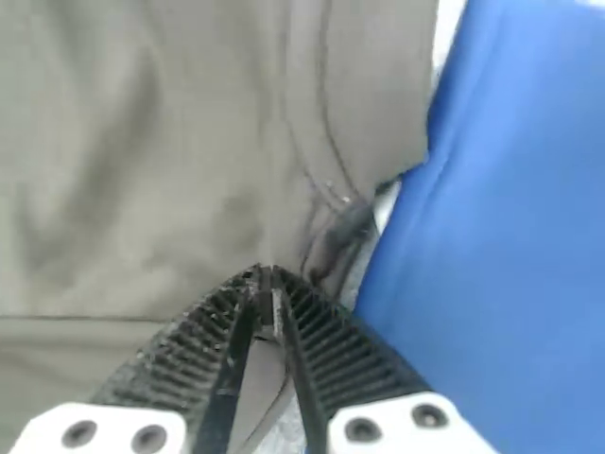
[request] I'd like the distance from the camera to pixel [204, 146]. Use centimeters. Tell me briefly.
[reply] The camera is separated from pixel [204, 146] by 12.3 cm.
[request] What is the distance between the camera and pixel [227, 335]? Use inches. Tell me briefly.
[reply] Seen from the camera, pixel [227, 335] lies at a depth of 3.9 in.
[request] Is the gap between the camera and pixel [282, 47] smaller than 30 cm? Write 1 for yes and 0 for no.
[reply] 1
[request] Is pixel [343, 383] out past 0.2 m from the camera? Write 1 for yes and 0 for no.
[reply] 0
